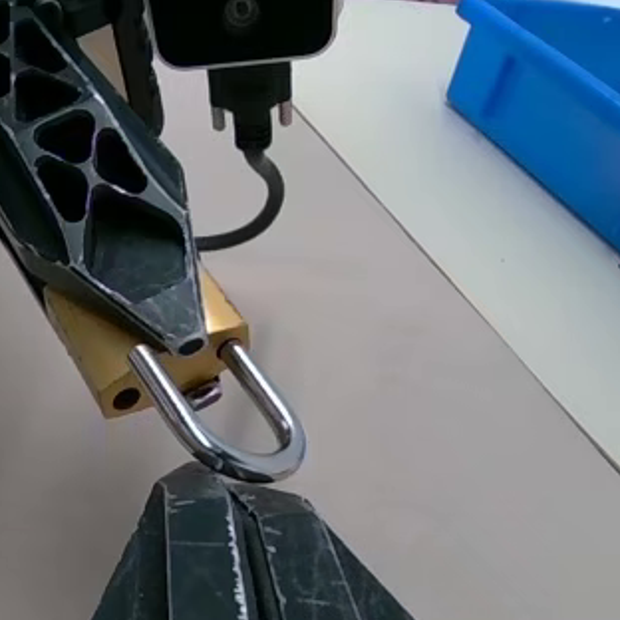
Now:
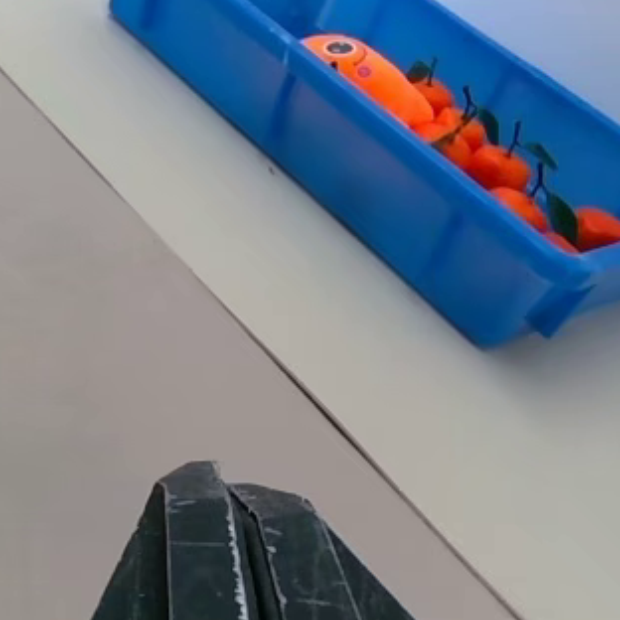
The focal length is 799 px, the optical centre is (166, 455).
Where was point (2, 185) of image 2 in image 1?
[352, 279]
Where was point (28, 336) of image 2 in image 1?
[382, 436]
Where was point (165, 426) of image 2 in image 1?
[520, 543]
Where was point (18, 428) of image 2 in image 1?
[376, 530]
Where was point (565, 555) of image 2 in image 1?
out of view
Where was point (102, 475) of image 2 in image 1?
[458, 590]
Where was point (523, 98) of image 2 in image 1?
out of view
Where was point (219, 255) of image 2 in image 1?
[568, 358]
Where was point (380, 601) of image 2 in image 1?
on the gripper
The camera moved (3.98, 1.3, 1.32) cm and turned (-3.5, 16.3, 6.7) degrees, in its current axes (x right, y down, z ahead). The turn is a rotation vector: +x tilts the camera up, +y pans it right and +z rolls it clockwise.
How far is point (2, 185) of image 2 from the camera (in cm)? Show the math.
Same point in image 1: (352, 279)
Lens distortion: small
Without the rotation = (352, 279) rotated by (3.5, -16.3, -6.7) degrees = (98, 224)
Disparity in x = 98 - 2 = 96 px
Pixels from centre = 98 - 166 = -68 px
Depth = (focal length * move right - pixels from centre * move ahead) / disparity = (799 * 3.98 - (-68) * 1.32) / 96 = (3180.02 - (-89.76)) / 96 = 3269.78 / 96 = 34.1 cm
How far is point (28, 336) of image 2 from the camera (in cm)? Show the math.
Same point in image 1: (382, 436)
Lens distortion: small
Without the rotation = (382, 436) rotated by (3.5, -16.3, -6.7) degrees = (144, 377)
Disparity in x = 144 - 28 = 116 px
Pixels from centre = 144 - 166 = -22 px
Depth = (focal length * move right - pixels from centre * move ahead) / disparity = (799 * 3.98 - (-22) * 1.32) / 116 = (3180.02 - (-29.04)) / 116 = 3209.06 / 116 = 27.7 cm
